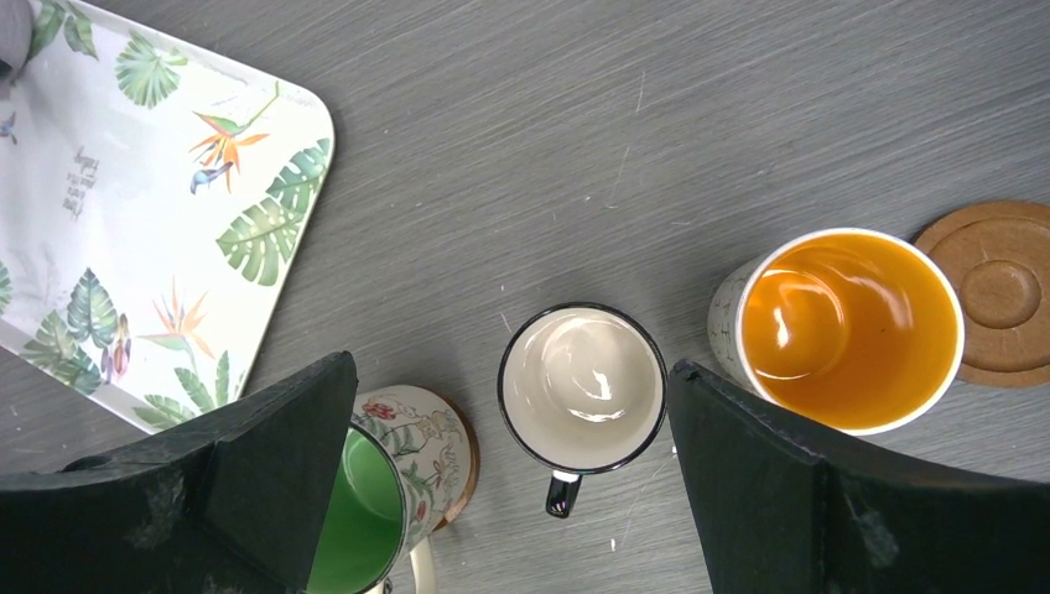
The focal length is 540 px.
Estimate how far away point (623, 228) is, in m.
0.369
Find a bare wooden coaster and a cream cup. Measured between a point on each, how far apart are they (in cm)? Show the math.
Bare wooden coaster: at (1003, 291), depth ~ 31.2 cm
Cream cup: at (582, 384), depth ~ 29.0 cm
Gap in the image plane ~ 25.6 cm
Depth gap = 31.2 - 29.0 = 2.2 cm
Distance = sqrt(gap in the image plane**2 + depth gap**2) = sqrt(25.6**2 + 2.2**2) = 25.7 cm
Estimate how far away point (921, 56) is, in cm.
32.9
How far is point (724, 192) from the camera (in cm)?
35.4
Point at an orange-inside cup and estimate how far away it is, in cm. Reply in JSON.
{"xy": [843, 327], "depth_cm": 32.0}
